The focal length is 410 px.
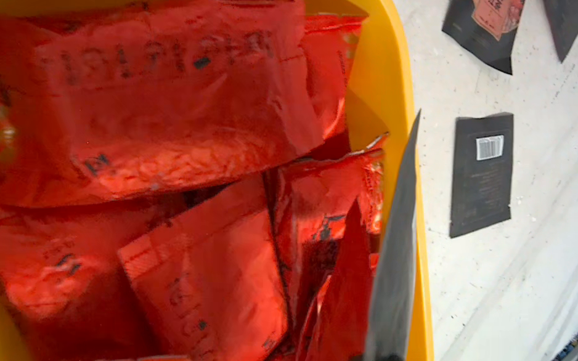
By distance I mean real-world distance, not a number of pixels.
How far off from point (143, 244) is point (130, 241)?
11 millimetres

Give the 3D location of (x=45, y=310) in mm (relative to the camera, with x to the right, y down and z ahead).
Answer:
(-72, 37, 153)

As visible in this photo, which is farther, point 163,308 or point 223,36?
point 163,308

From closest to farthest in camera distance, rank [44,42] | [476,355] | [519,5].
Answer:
[44,42], [519,5], [476,355]

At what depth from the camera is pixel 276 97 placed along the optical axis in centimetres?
14.5

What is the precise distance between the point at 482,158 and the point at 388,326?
272 millimetres

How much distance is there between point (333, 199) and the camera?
183 millimetres

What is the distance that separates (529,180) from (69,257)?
0.360 metres

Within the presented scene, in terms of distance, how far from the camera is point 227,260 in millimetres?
169

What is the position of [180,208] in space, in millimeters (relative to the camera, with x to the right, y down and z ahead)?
(-37, 9, 165)

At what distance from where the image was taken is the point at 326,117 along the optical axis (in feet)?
0.569

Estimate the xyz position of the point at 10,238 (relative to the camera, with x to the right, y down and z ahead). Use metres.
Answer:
(-0.080, 0.015, 0.148)

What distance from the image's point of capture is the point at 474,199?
0.315 meters

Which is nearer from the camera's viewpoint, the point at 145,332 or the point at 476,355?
the point at 145,332

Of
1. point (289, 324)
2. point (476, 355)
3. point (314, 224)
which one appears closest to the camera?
point (314, 224)

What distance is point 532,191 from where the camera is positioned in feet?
1.197

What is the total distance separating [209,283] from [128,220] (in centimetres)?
3.5

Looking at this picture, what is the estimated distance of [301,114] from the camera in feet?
0.499

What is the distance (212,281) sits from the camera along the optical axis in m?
0.167

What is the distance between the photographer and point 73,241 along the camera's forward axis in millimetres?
153

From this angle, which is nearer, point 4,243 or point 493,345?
point 4,243

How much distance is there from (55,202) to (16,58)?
0.041m

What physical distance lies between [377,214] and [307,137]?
6.7 centimetres
